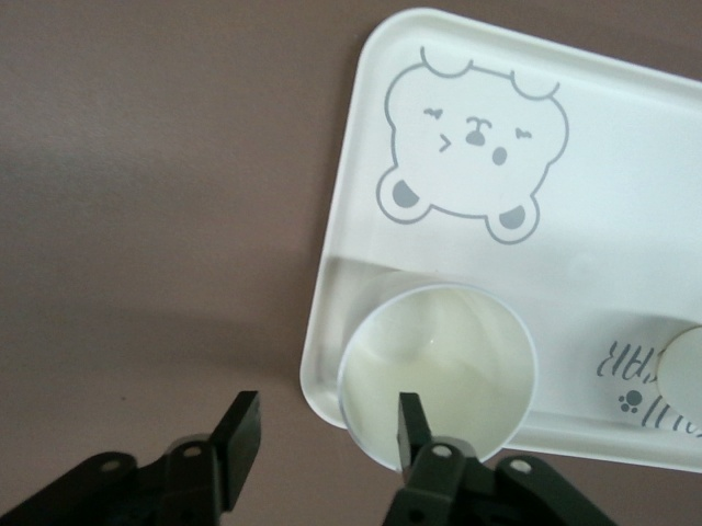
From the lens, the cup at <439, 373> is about 8.7 inches away.
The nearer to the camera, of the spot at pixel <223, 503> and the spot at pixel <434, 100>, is the spot at pixel <223, 503>.
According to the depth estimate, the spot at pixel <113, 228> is 8.5 inches from the camera.
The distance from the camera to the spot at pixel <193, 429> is 9.4 inches.
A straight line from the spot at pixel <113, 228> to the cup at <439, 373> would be 7.2 inches long.
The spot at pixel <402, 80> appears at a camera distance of 8.5 inches.
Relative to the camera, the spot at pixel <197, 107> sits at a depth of 8.3 inches.
